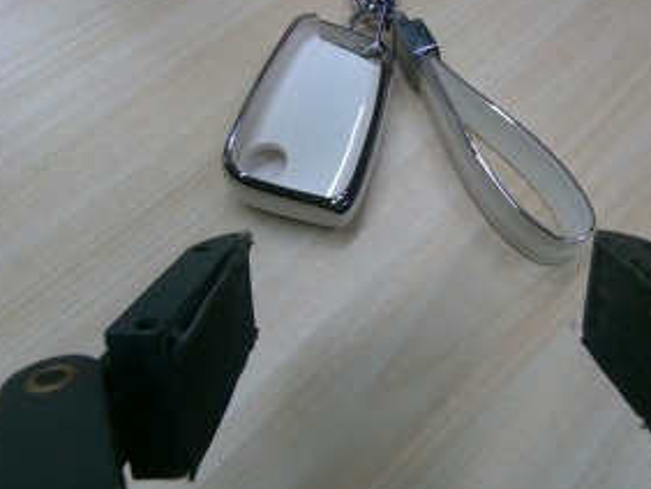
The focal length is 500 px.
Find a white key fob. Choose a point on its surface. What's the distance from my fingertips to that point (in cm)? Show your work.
Where the fingertips would meet: pixel (423, 259), depth ≈ 11.4 cm
White key fob: pixel (301, 148), depth ≈ 14.6 cm
Forward = object depth - fingertip depth = 14.6 - 11.4 = 3.2 cm
Right of the fingertips ≈ -3.3 cm
Down from the fingertips ≈ -3.0 cm
Total distance = √(forward² + right² + down²) = √(3.2² + (-3.3)² + (-3.0)²) = 5.5 cm
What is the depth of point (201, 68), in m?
0.171
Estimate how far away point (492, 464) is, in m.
0.124
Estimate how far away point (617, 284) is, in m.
0.087
